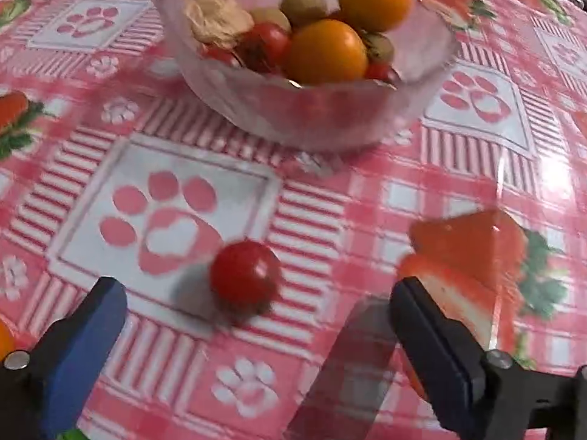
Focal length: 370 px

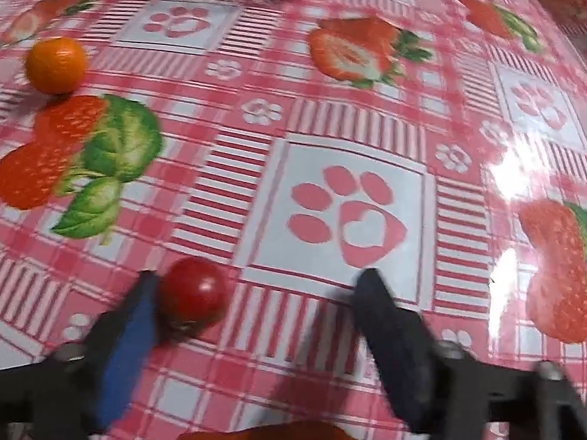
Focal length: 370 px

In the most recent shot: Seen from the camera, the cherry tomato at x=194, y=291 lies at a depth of 10.8 cm.
